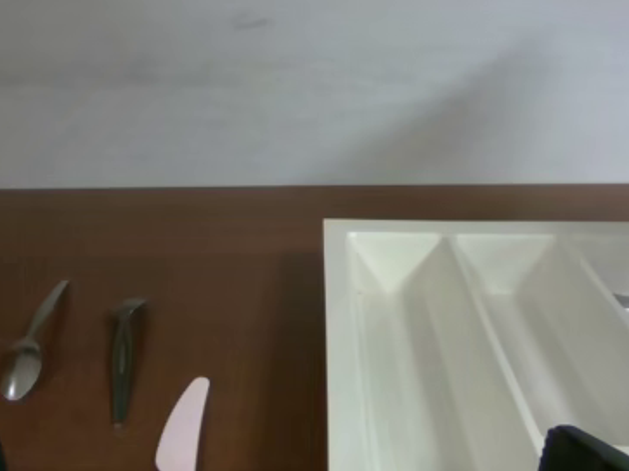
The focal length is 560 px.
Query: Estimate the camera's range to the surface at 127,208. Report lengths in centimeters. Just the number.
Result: 56.7
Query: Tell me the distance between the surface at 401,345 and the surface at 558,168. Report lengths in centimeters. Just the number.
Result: 34.6
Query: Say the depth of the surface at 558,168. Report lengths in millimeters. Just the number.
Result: 628
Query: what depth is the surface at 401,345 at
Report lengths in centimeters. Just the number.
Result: 39.0
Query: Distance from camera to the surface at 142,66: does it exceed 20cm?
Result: yes
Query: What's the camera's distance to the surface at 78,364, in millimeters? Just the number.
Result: 357
